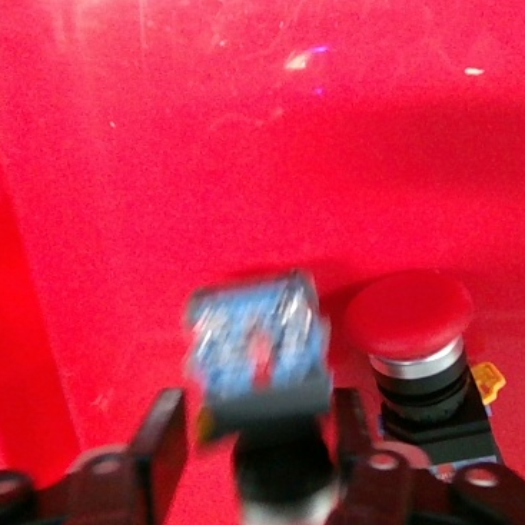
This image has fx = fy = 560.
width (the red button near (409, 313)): 4.1 centimetres
